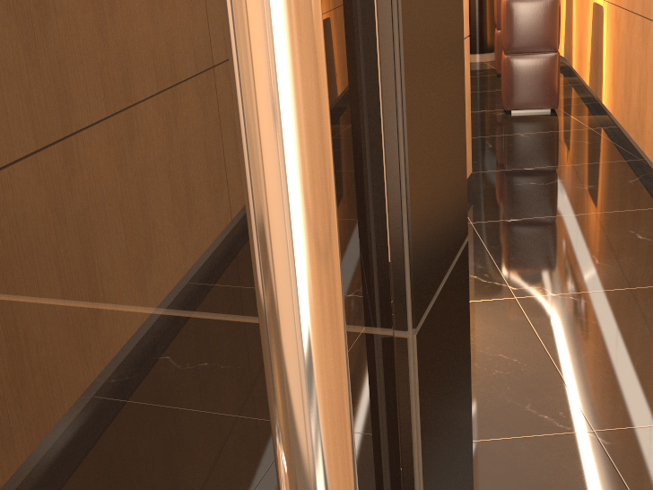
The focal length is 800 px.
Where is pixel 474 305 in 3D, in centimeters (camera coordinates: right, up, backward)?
(63, -25, -334)

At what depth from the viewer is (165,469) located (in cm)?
30

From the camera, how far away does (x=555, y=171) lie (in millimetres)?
5124

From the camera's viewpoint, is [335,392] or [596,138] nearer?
[335,392]

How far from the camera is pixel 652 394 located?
260 centimetres

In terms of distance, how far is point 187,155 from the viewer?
322 mm

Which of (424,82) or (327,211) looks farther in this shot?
(424,82)

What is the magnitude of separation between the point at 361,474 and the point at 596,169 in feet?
15.5

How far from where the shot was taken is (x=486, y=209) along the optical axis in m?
4.51

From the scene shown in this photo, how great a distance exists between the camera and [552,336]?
3.03 metres

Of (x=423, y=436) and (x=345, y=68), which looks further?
(x=423, y=436)

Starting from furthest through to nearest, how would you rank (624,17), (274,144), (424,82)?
(624,17) → (424,82) → (274,144)

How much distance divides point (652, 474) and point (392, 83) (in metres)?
1.71

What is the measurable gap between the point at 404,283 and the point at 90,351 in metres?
0.86

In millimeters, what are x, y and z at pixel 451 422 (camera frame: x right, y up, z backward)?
(218, -309, -1392)

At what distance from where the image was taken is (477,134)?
6.29 m

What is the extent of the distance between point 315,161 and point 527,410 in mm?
2524

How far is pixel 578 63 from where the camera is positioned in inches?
316

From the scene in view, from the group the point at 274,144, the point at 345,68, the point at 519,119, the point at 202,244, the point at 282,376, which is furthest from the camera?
the point at 519,119

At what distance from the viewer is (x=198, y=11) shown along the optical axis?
0.34 m

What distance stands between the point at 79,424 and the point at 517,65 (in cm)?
690

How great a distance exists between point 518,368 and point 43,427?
2750mm

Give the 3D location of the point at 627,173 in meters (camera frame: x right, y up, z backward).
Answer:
(1.91, 0.45, -4.96)
